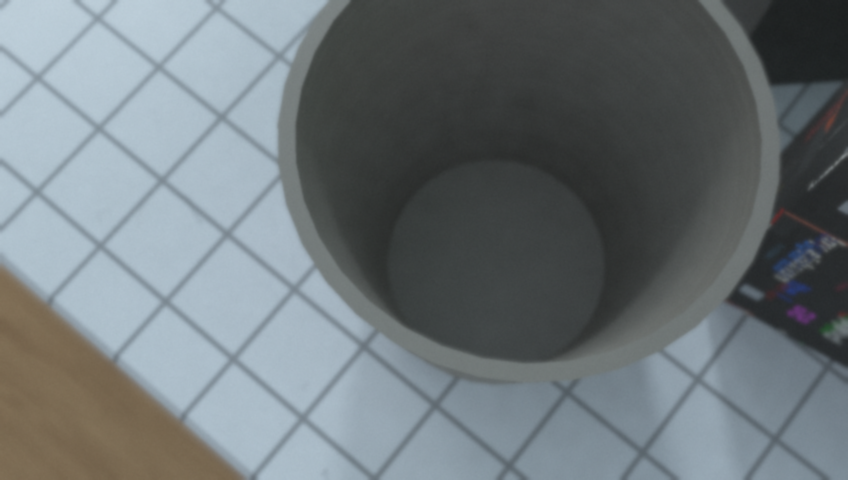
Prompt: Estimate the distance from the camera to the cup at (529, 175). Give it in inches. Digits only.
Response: 10.2

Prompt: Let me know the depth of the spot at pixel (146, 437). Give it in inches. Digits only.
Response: 42.7

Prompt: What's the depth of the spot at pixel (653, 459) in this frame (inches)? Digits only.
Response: 9.6

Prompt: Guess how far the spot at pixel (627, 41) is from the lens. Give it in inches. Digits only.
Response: 7.9

